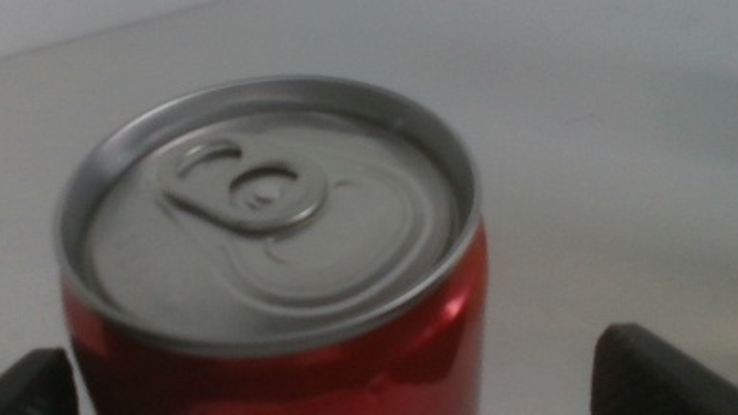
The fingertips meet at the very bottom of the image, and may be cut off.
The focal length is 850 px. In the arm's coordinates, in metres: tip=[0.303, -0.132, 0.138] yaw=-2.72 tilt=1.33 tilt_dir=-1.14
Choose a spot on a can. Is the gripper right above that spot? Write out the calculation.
Can: pixel (272, 312)
Spot straight below the gripper: (339, 402)
Gap right in the picture ≈ -0.007 m
Gap up in the picture ≈ -0.009 m (measured parallel to the ground, though from here the point appears above the landing spot)
Picture right, in the arm's axes = (cos(yaw), sin(yaw)) = (cos(-2.72), sin(-2.72)) = (-0.912, -0.409)
Picture up, in the arm's axes = (-sin(yaw), cos(yaw)) = (0.409, -0.912)
Move = gap right × picture right + gap up × picture up = -0.007 × (-0.912, -0.409) + (-0.009) × (0.409, -0.912) = (0.003, 0.011) m
Goal = tip + move = (0.303, -0.132) + (0.003, 0.011) = (0.306, -0.121) m
Length of the move = √(0.003² + 0.011²) = 0.011 m
Lined up (within 0.02 m)? 0.011 < 0.02, so yes
